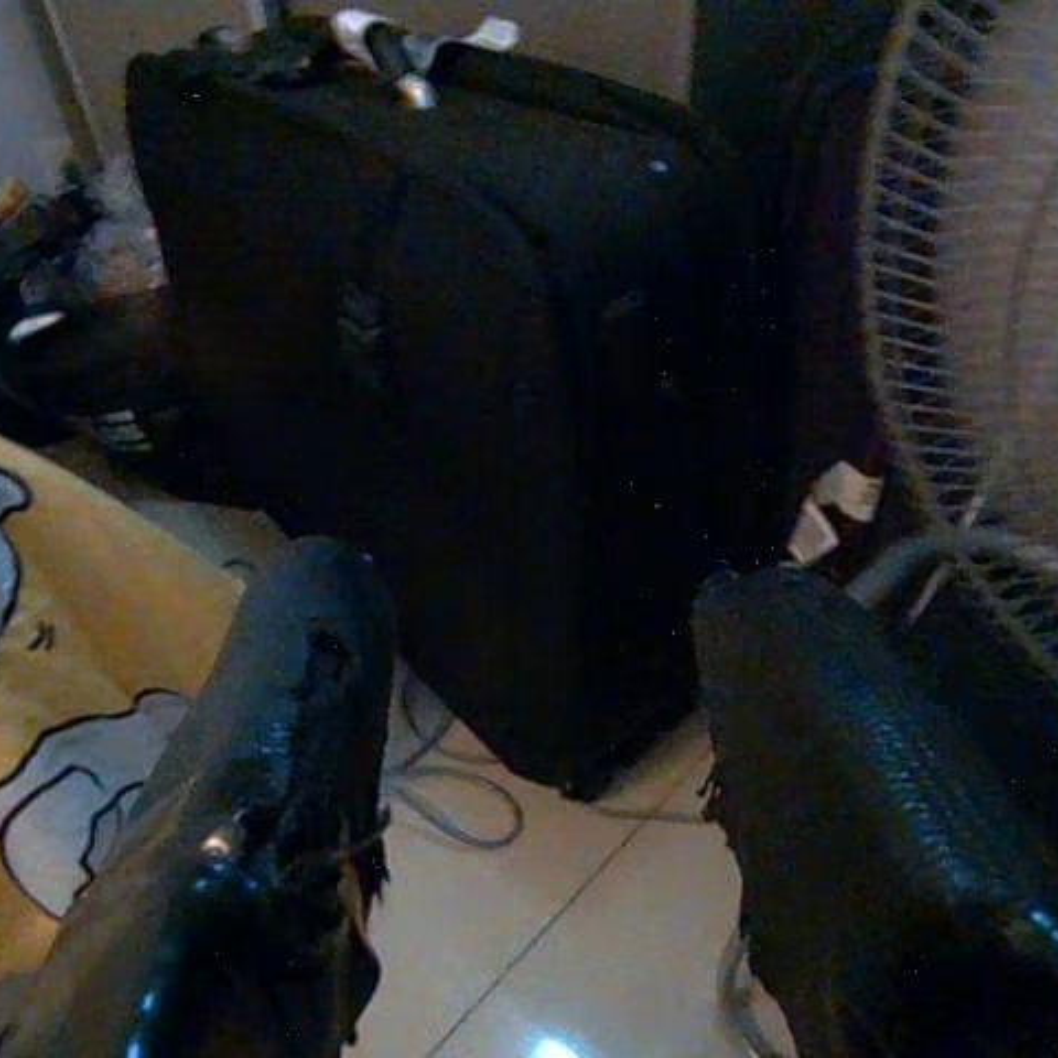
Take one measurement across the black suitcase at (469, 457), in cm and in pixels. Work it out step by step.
Real size ≈ 56.2 cm
Edges: (432, 109), (501, 758)
Size in the image = √((501 - 432)² + (758 - 109)²) = 653 px
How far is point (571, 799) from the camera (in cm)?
82.6
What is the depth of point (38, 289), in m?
1.145
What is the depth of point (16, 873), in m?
0.559
